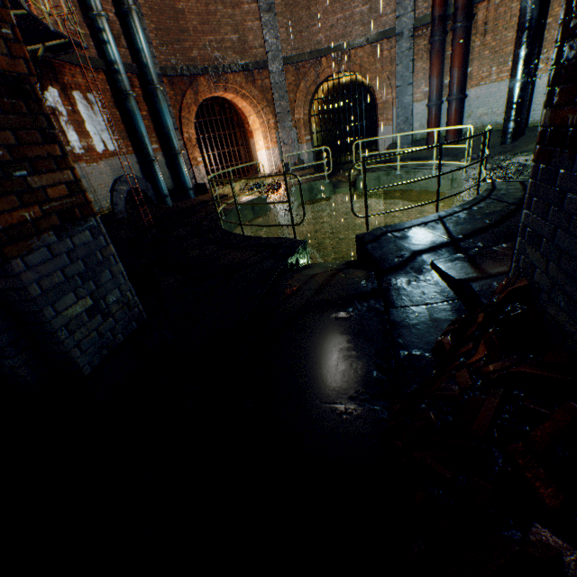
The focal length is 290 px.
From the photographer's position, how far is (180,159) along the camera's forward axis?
11422mm

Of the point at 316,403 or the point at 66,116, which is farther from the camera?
the point at 66,116

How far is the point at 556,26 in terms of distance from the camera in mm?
8359

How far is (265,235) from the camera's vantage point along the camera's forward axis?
12.1 m

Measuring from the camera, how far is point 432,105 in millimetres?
11531

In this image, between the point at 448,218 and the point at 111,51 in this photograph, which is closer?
the point at 448,218

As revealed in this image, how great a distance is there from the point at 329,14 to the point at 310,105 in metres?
3.28

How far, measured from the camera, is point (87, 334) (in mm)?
2363

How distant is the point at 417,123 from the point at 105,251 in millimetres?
14309

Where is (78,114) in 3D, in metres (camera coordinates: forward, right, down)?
(8.33, -6.05, -5.01)

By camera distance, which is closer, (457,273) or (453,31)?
(457,273)

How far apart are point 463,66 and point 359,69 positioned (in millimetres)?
4309

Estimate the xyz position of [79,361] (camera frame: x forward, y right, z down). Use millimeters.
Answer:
(2277, -1648, 573)

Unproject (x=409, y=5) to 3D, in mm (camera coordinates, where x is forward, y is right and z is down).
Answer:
(10977, 4614, -10754)

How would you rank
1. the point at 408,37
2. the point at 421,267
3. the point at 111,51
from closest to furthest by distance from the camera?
1. the point at 421,267
2. the point at 111,51
3. the point at 408,37

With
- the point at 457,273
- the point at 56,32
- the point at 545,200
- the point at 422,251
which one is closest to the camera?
the point at 545,200

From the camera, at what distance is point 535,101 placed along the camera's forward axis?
9367mm

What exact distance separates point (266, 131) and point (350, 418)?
14.6 metres

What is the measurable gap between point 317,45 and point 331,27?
2.64 ft

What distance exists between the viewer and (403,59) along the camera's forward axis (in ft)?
38.8

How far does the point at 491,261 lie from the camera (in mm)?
3287

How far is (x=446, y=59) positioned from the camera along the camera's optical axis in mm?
11125

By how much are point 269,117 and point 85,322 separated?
45.9 feet
